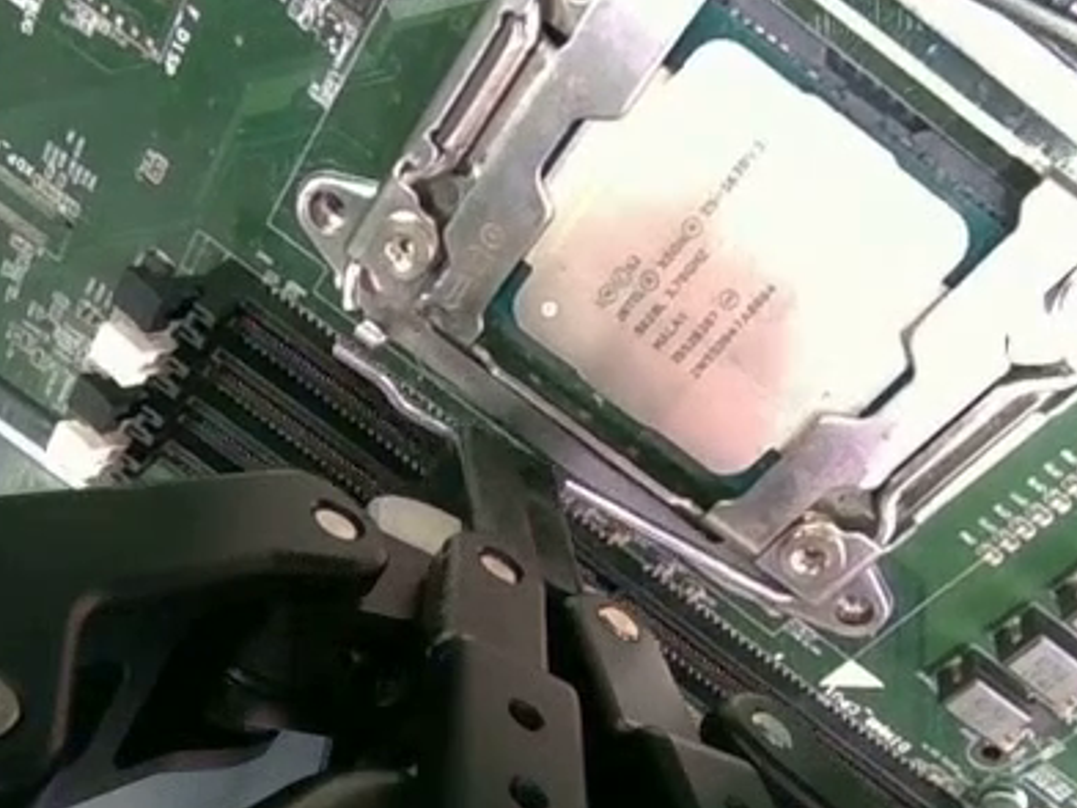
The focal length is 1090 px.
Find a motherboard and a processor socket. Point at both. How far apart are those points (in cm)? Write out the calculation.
Motherboard: pixel (888, 325), depth: about 13.0 cm
Processor socket: pixel (734, 265), depth: about 13.1 cm
Offset across the image: about 2.0 cm
Depth offset = 13.1 - 13.0 = 0.1 cm
Distance = sqrt(offset across the image^2 + depth offset^2) = sqrt(2.0^2 + 0.1^2) = 2.0 cm
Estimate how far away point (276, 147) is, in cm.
15.1
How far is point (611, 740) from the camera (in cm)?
10.6
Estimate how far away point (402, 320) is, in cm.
15.4
